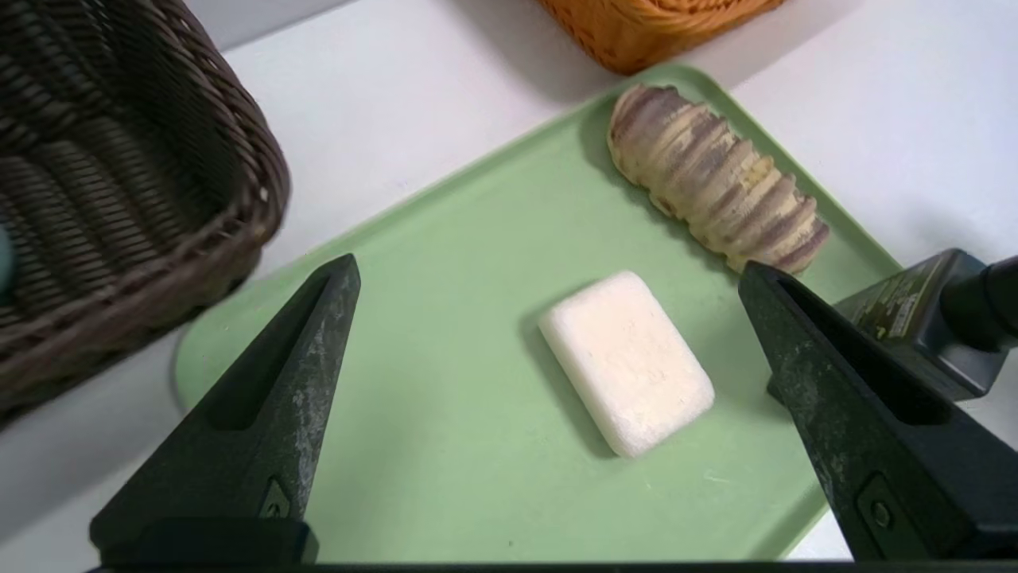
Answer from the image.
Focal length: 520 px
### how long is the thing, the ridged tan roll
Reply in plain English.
In real life, the ridged tan roll is about 14.6 cm long.

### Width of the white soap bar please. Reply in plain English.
The width across the white soap bar works out to 6.2 cm.

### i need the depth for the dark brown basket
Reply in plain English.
Along the camera's viewing axis, the dark brown basket is 28.0 cm out.

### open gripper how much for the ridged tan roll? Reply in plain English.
The true width of the ridged tan roll is 5.9 cm.

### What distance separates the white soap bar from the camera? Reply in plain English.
The camera is separated from the white soap bar by 26.2 cm.

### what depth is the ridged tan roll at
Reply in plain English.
From where the picture was taken, the ridged tan roll is about 29.4 cm away.

